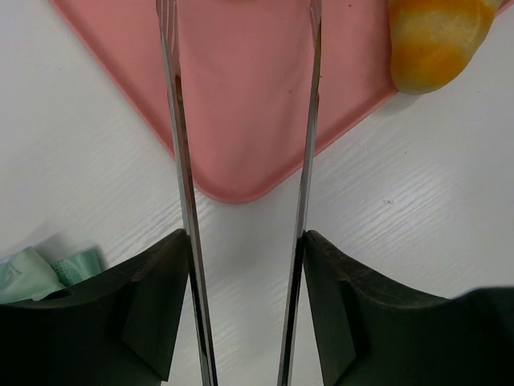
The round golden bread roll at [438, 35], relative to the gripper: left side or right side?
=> Right, judging by the image.
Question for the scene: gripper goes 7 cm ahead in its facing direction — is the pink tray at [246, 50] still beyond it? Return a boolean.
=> True
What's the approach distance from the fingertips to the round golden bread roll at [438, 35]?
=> 83 mm more.
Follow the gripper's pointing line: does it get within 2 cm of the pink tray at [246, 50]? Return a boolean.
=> False
